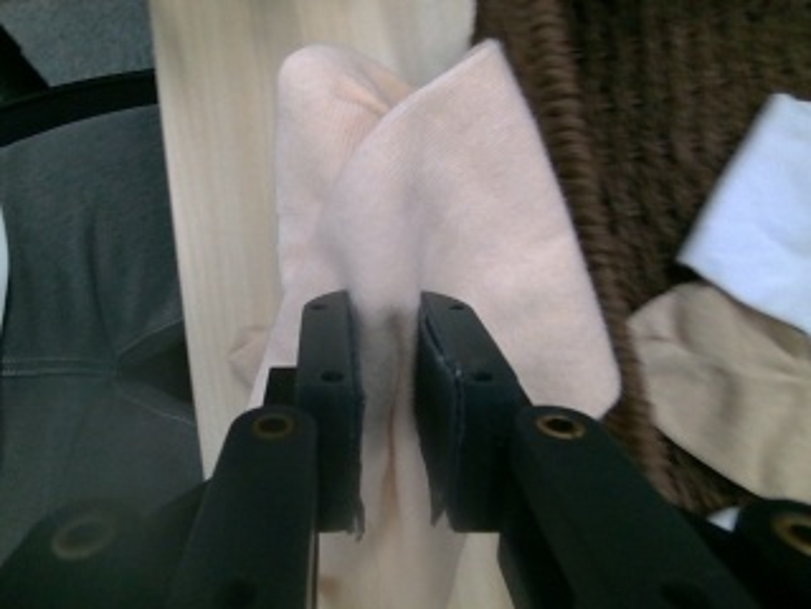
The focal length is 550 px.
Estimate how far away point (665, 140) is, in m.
0.24
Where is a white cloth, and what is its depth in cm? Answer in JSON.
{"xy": [799, 239], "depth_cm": 21.3}
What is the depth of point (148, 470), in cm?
35.1
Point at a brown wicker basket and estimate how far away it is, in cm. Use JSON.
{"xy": [571, 153], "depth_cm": 13.6}
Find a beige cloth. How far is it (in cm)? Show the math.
Pixel: (736, 392)
Edge pixels: (726, 476), (798, 331)
Size in the image = sqrt((798 - 726)^2 + (476 - 331)^2) = 162 px
Real size ≈ 5.9 cm
Distance = focal length * real size / size in the image = 550 * 5.9 / 162 = 20.0 cm
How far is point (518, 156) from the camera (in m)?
0.12
